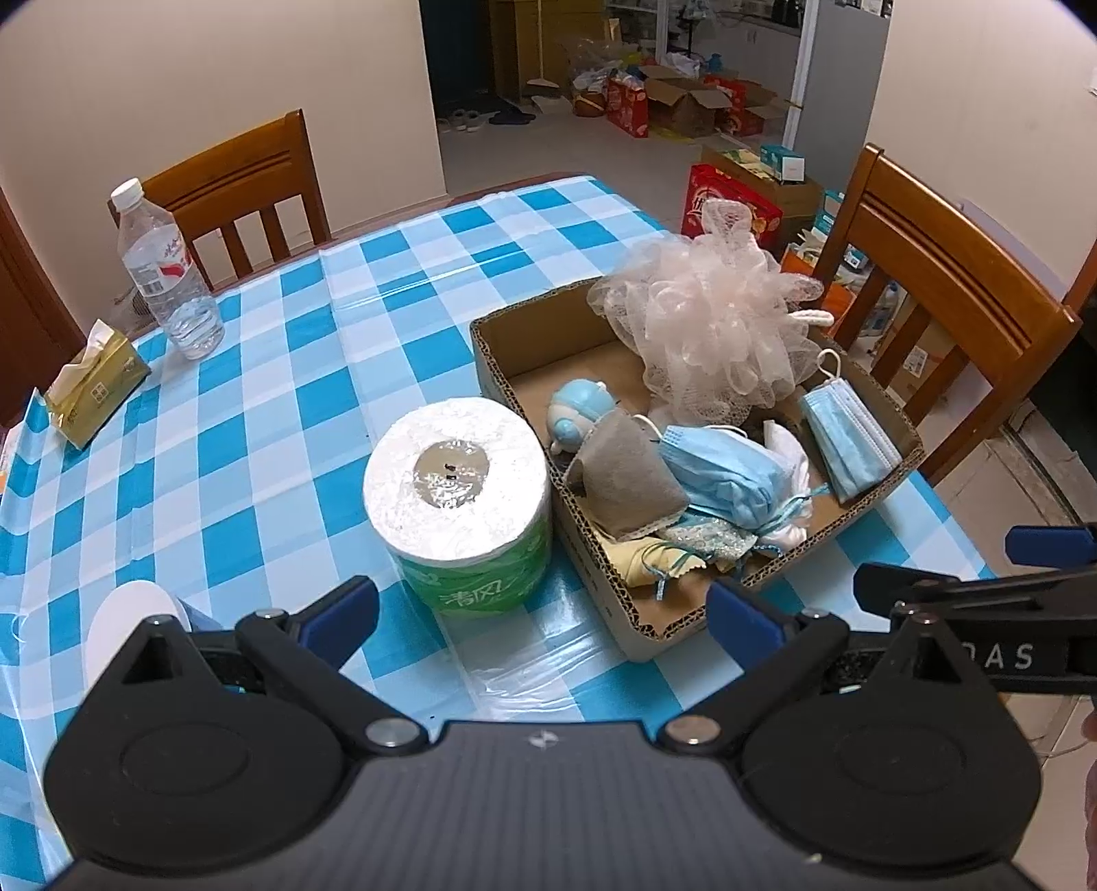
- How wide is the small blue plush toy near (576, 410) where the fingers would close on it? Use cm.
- Best guess: 3.5 centimetres.
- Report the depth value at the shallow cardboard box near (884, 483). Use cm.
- 28.4 centimetres.
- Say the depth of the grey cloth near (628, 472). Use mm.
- It's about 301 millimetres away.
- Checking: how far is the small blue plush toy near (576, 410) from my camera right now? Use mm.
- The depth is 324 millimetres.
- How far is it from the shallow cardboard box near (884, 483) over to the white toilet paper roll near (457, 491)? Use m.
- Around 0.271 metres.
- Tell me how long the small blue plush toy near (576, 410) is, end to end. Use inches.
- 1.9 inches.
